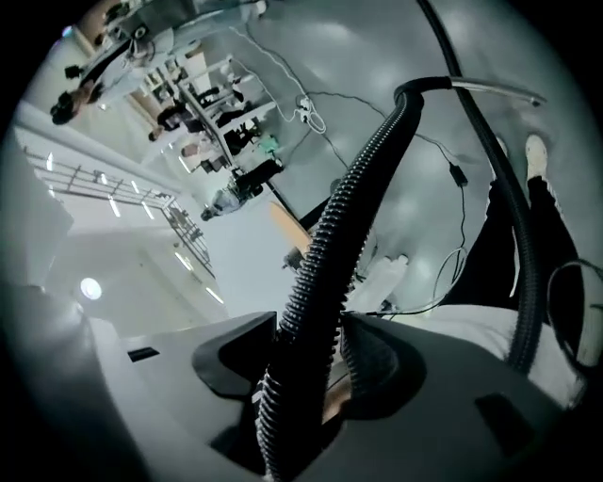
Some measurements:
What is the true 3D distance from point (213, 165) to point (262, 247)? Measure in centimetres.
230.3 cm
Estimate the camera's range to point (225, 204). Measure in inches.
83.6 in
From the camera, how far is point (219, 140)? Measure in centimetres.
116.8 cm
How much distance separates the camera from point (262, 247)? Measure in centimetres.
380.4 cm
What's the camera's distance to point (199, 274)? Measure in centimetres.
650.5 cm
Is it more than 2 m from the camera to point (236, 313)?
Yes
